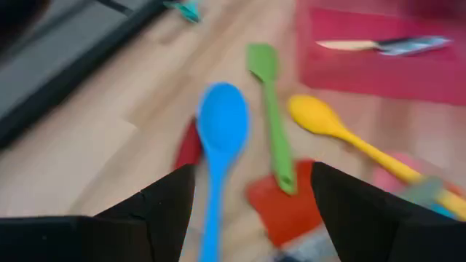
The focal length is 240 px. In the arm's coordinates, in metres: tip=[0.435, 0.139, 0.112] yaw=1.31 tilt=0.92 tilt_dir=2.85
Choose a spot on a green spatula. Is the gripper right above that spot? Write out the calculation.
Green spatula: at (269, 109)
Going straight down, the gripper lands at: (242, 226)
Error right in the picture ≈ 0.033 m
Error up in the picture ≈ 0.126 m
Picture right, in the arm's axes = (cos(yaw), sin(yaw)) = (cos(1.31), sin(1.31)) = (0.258, 0.966)
Picture up, in the arm's axes = (-sin(yaw), cos(yaw)) = (-0.966, 0.258)
Move = error right * picture right + error up * picture up = 0.033 * (0.258, 0.966) + 0.126 * (-0.966, 0.258) = (-0.113, 0.064) m
New position = tip + move = (0.435, 0.139) + (-0.113, 0.064) = (0.322, 0.203) m
Length of the move = sqrt((-0.113)^2 + 0.064^2) = 0.130 m
Lined up (within 0.02 m)? 0.130 >= 0.02, so no
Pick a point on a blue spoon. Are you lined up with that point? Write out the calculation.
Blue spoon: at (220, 124)
Going straight down, the gripper lands at: (242, 226)
Error right in the picture ≈ -0.022 m
Error up in the picture ≈ 0.099 m
Picture right, in the arm's axes = (cos(yaw), sin(yaw)) = (cos(1.31), sin(1.31)) = (0.258, 0.966)
Picture up, in the arm's axes = (-sin(yaw), cos(yaw)) = (-0.966, 0.258)
Move = error right * picture right + error up * picture up = -0.022 * (0.258, 0.966) + 0.099 * (-0.966, 0.258) = (-0.101, 0.004) m
New position = tip + move = (0.435, 0.139) + (-0.101, 0.004) = (0.334, 0.143) m
Length of the move = sqrt((-0.101)^2 + 0.004^2) = 0.101 m
Lined up (within 0.02 m)? 0.101 >= 0.02, so no
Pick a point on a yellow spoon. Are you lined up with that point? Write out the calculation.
Yellow spoon: at (320, 120)
Going straight down, the gripper lands at: (242, 226)
Error right in the picture ≈ 0.089 m
Error up in the picture ≈ 0.111 m
Picture right, in the arm's axes = (cos(yaw), sin(yaw)) = (cos(1.31), sin(1.31)) = (0.258, 0.966)
Picture up, in the arm's axes = (-sin(yaw), cos(yaw)) = (-0.966, 0.258)
Move = error right * picture right + error up * picture up = 0.089 * (0.258, 0.966) + 0.111 * (-0.966, 0.258) = (-0.084, 0.115) m
New position = tip + move = (0.435, 0.139) + (-0.084, 0.115) = (0.351, 0.254) m
Length of the move = sqrt((-0.084)^2 + 0.115^2) = 0.142 m
Lined up (within 0.02 m)? 0.142 >= 0.02, so no
